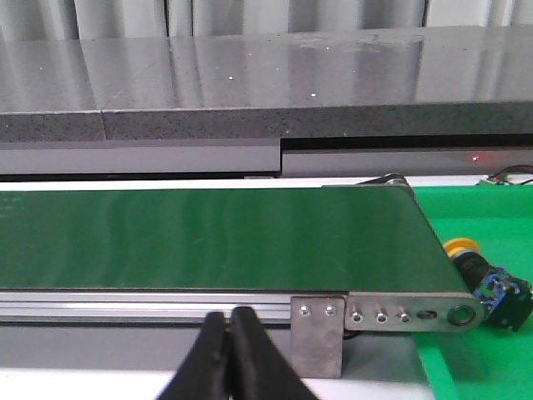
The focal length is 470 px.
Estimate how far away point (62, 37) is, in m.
1.20
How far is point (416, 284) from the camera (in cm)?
29.3
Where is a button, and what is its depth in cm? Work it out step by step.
Pixel: (485, 275)
Edges: (473, 241), (520, 326)
Size in pixels = sqrt((520 - 473)^2 + (326 - 241)^2) = 97 px
Real size ≈ 7.9 cm
Distance = focal length * real size / size in pixels = 470 * 7.9 / 97 = 38.3 cm
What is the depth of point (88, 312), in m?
0.31
